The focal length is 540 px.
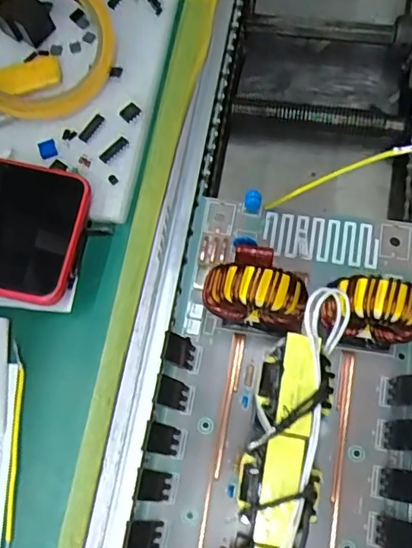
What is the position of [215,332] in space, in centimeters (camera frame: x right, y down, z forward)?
(0.5, 3.3, 30.1)

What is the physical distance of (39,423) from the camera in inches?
11.07

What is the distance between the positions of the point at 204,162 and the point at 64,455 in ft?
0.63

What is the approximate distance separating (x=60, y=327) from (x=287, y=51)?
1.089ft

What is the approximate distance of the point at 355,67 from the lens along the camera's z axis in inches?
18.79

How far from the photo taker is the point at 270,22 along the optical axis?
17.98 inches

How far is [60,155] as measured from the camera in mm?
324

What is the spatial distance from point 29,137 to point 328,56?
0.935 feet

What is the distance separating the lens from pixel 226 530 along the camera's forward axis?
0.27m

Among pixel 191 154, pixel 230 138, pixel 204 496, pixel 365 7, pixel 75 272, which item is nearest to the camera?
pixel 204 496

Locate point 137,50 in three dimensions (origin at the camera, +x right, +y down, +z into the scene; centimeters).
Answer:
(-4.3, -13.9, 34.2)

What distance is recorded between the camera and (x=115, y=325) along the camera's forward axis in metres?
0.29

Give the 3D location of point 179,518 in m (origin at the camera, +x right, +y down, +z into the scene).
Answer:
(-0.014, 0.126, 0.269)

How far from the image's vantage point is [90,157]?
321 mm

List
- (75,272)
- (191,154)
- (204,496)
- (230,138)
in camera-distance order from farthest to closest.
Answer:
(230,138) > (191,154) > (75,272) > (204,496)

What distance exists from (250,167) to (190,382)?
224 mm

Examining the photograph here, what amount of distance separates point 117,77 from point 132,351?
17.0cm

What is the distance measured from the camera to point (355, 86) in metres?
0.47

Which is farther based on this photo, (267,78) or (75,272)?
(267,78)

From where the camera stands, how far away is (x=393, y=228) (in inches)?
12.48

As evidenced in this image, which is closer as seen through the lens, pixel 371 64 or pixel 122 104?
pixel 122 104

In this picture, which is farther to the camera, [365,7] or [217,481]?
[365,7]

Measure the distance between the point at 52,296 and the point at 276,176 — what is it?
0.787 ft
